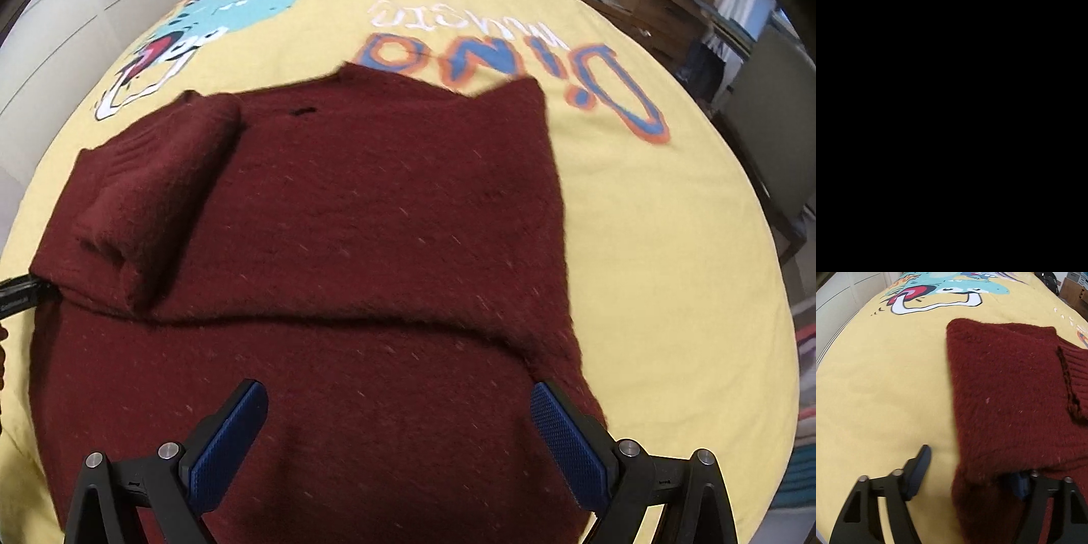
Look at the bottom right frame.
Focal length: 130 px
In this image, the depth of the spot at pixel (x=974, y=379) is roughly 11 cm.
The camera sees the yellow bedspread @ (x=870, y=398) at a depth of 13 cm.
From the lens, the spot at pixel (x=923, y=323) is about 19 cm away.
The distance of the spot at pixel (x=989, y=372) from the yellow bedspread @ (x=870, y=398) is about 13 cm.
Straight-line distance, the spot at pixel (x=1031, y=490) to the spot at pixel (x=974, y=379): 9 cm.
By my estimate, the spot at pixel (x=951, y=332) is 13 cm from the camera.
A straight line from the spot at pixel (x=979, y=492) to the spot at pixel (x=951, y=332) would be 16 cm long.
From the viewpoint of this photo, the spot at pixel (x=979, y=492) is 8 cm away.
